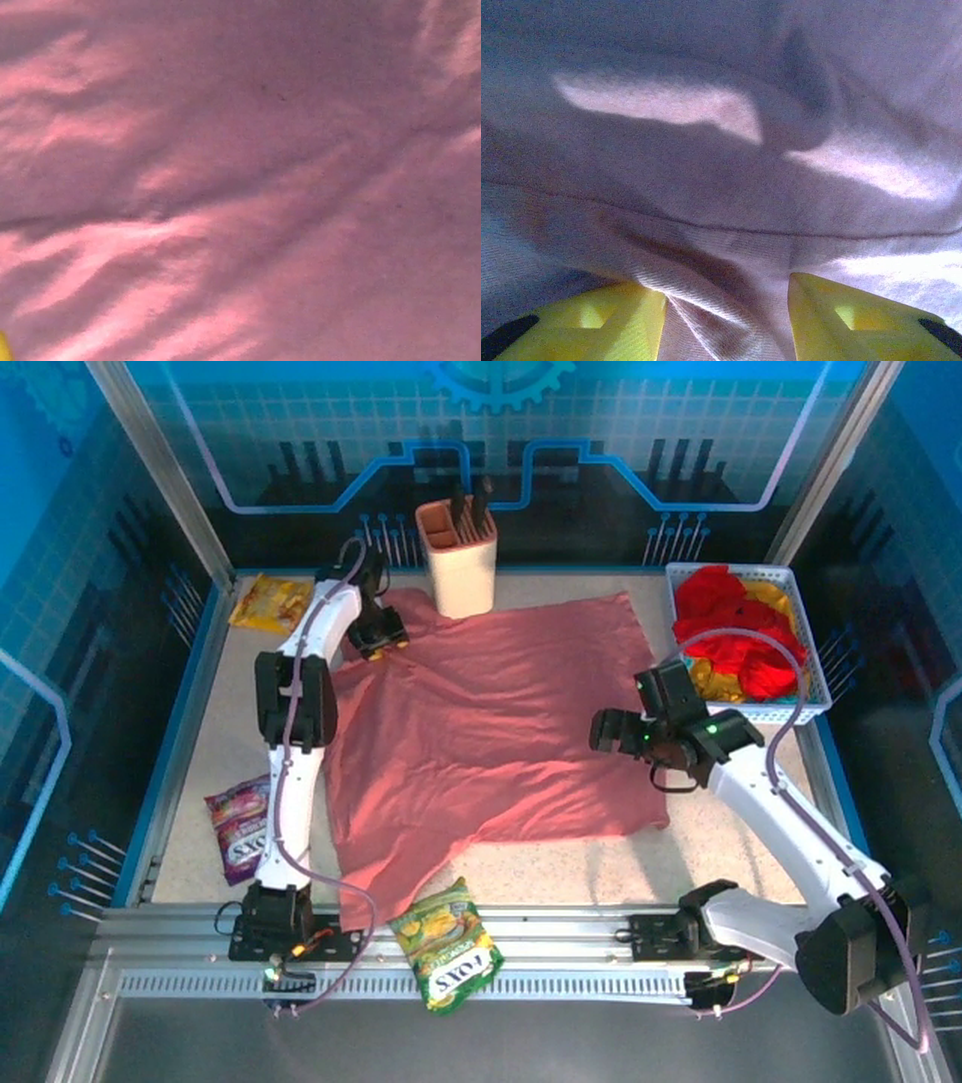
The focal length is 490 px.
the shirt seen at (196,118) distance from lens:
24.9cm
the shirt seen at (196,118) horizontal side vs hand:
left
